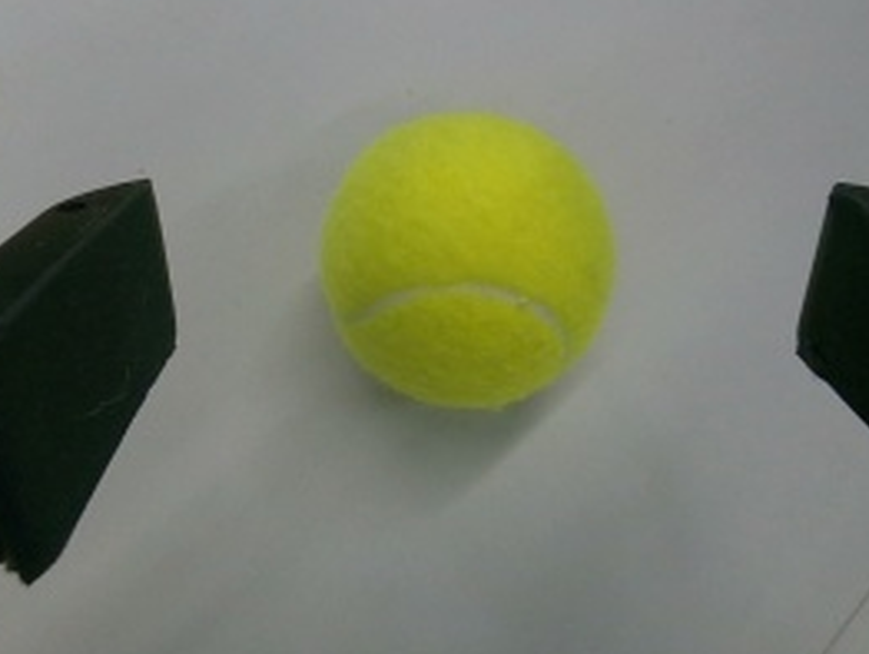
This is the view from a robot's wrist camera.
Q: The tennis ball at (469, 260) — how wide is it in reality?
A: Around 2.4 in across.
